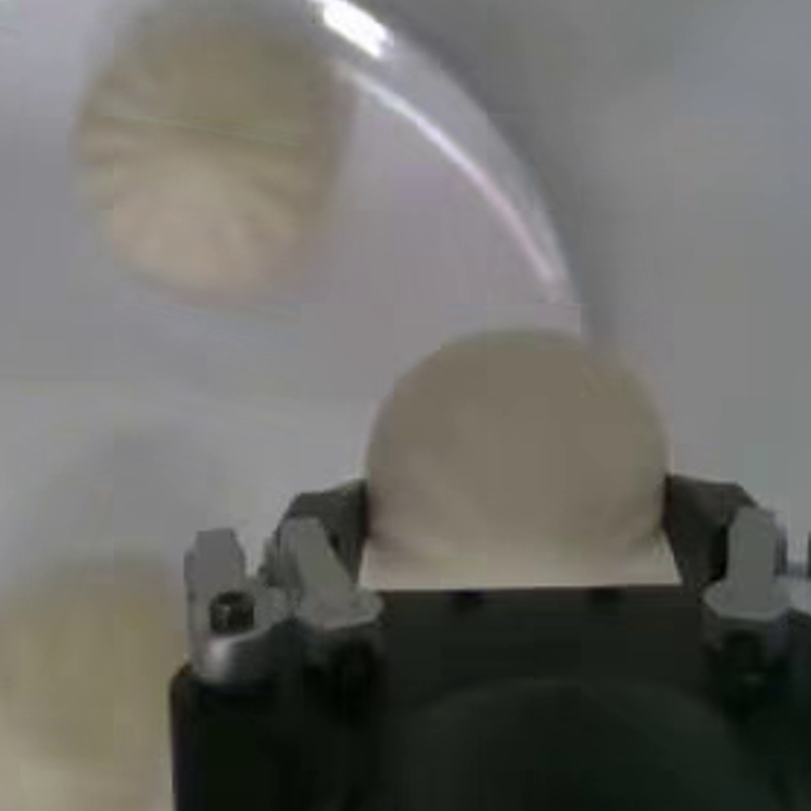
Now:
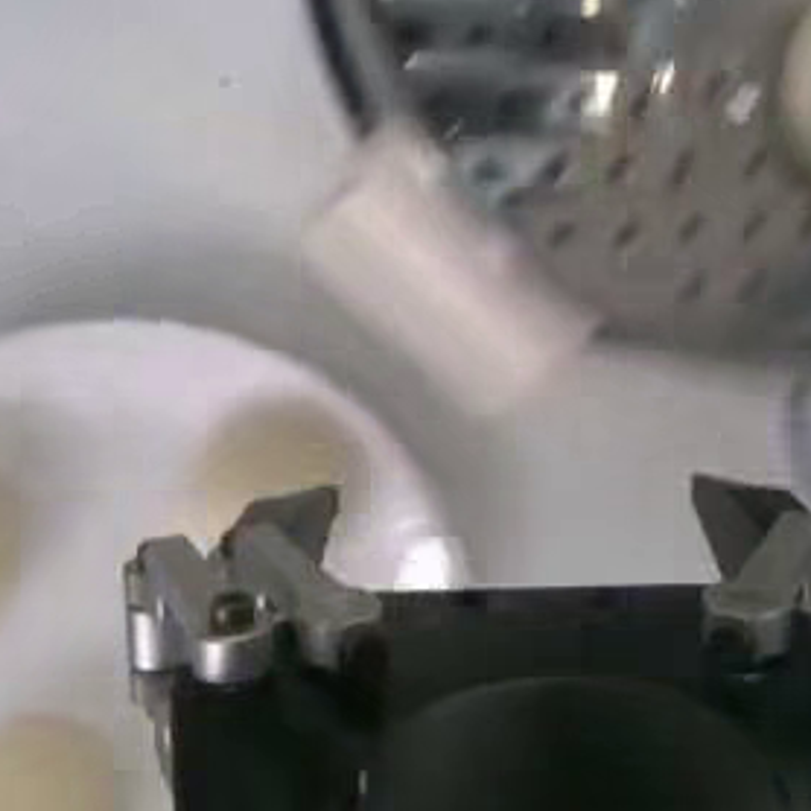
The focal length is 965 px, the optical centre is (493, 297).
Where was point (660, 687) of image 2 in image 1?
on the gripper
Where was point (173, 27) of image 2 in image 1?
out of view
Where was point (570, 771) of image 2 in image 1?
on the gripper
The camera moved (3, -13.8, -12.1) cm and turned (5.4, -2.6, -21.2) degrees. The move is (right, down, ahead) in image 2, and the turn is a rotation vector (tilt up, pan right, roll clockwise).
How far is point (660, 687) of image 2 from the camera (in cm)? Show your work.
Match in image 1: it moves with the camera, so can't triangulate
Depth ≈ 14.3 cm
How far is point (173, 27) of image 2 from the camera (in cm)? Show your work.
Match in image 1: out of view, so can't triangulate
Depth ≈ 44.1 cm
